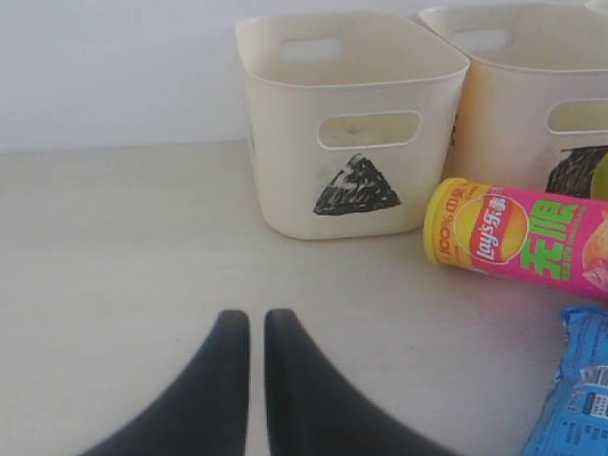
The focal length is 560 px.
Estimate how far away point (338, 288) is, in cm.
43.5
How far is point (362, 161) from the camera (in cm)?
44.2
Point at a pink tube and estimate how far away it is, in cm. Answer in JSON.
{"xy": [528, 236], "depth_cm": 34.6}
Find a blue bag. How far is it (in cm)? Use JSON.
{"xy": [582, 429], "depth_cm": 25.3}
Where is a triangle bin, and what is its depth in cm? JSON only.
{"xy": [291, 188], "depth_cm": 46.2}
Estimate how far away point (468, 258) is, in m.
0.38
